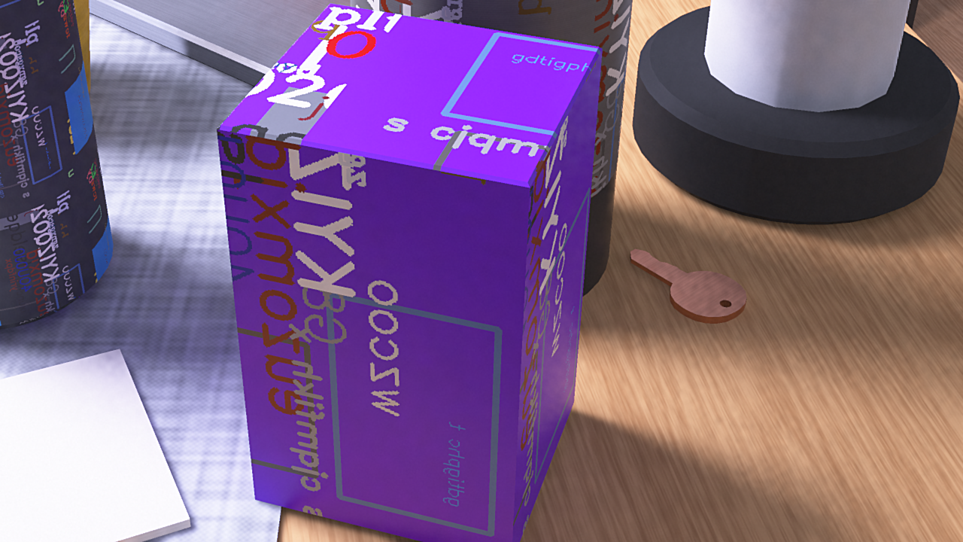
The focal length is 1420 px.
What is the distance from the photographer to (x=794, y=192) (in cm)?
50.6

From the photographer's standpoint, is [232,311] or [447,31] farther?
[232,311]

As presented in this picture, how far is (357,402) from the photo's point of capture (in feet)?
1.19

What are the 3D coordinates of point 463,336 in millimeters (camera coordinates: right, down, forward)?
(-4, 16, 340)

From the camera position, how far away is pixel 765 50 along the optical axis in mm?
507

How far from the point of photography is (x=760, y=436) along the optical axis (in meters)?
0.43

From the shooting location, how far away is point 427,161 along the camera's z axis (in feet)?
1.04

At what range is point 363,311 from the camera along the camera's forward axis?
1.132 ft

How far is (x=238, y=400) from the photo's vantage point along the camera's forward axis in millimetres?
432

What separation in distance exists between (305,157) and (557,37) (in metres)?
0.11

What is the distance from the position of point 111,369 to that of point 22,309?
0.123 feet

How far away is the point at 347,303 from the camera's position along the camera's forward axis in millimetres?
345

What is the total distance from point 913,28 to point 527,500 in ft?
7.79

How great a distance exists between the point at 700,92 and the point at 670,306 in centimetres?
9.2

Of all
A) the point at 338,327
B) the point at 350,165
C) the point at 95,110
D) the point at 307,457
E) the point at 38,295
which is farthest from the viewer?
the point at 95,110

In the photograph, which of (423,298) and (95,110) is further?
(95,110)

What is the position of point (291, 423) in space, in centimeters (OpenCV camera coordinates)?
(-5.0, 4.0, 37.6)

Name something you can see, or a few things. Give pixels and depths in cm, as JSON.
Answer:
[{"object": "box", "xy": [411, 269], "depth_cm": 33.3}]
